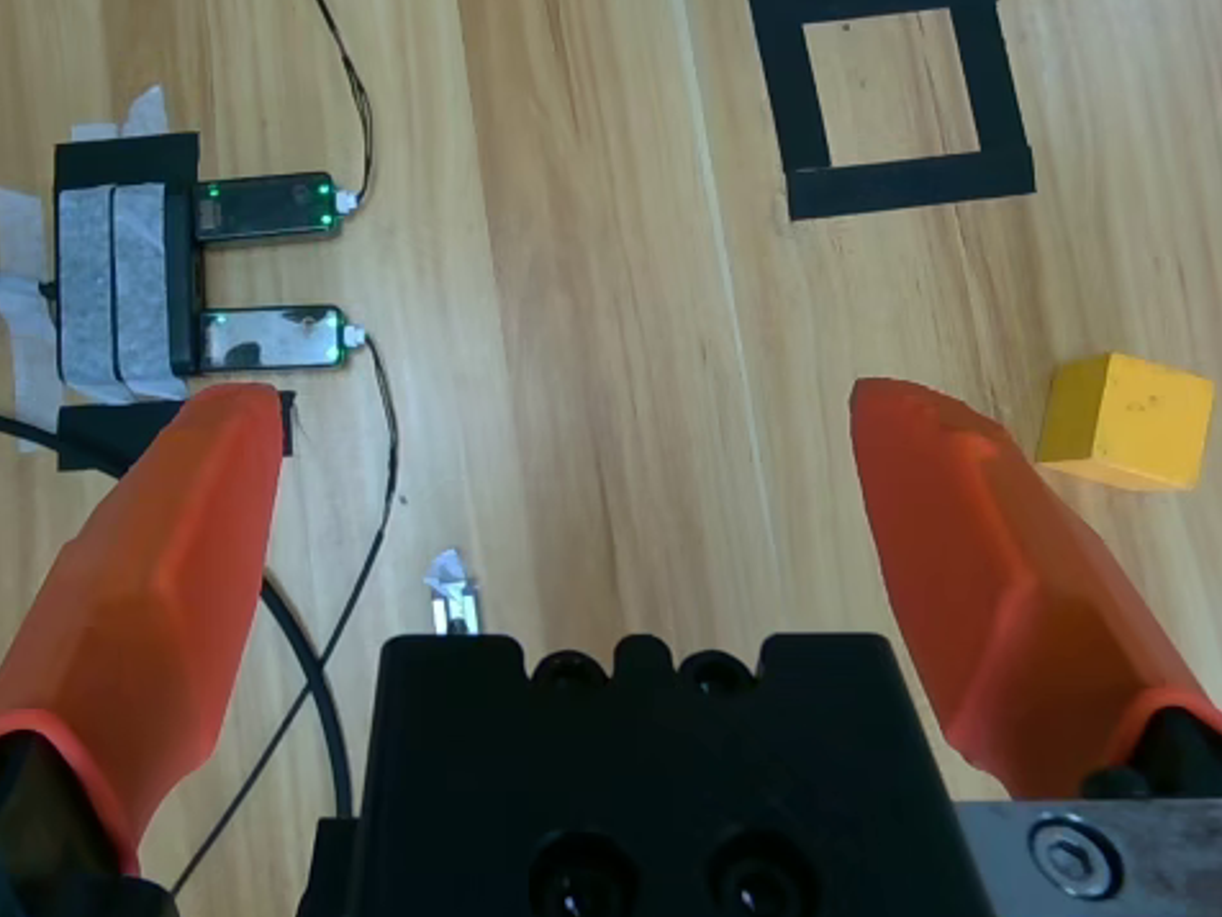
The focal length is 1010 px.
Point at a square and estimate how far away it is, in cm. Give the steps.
Location: (822, 191)
Endpoints: (771, 103), (1011, 73)
Span in pixels = √((1011 - 771)² + (103 - 73)²) = 242 px
Actual span ≈ 10.1 cm
Depth = focal length × actual span / span in pixels = 1010 × 10.1 / 242 = 42.2 cm
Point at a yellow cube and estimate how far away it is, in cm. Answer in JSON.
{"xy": [1125, 427], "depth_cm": 35.2}
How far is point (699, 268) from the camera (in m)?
0.395
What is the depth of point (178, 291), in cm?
36.9
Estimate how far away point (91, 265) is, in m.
0.368
